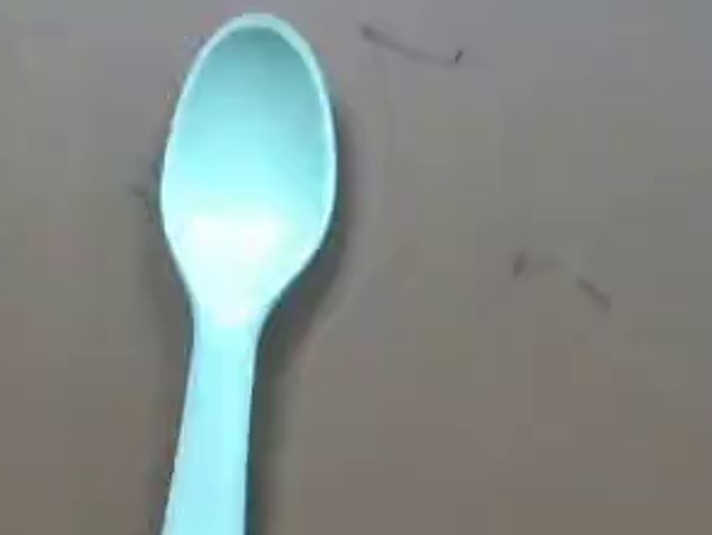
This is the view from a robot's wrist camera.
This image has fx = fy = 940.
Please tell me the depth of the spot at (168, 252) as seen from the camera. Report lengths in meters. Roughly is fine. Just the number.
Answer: 0.18
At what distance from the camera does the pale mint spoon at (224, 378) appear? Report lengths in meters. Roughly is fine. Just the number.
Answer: 0.17
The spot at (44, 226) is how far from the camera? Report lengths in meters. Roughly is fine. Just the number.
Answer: 0.19
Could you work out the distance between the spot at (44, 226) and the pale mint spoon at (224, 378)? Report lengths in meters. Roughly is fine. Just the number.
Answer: 0.05
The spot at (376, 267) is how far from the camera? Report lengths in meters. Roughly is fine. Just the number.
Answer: 0.18
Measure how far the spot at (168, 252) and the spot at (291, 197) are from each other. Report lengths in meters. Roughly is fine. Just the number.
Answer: 0.03
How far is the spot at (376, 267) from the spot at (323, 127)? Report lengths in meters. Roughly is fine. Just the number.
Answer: 0.03
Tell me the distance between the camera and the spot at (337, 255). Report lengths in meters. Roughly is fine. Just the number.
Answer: 0.18
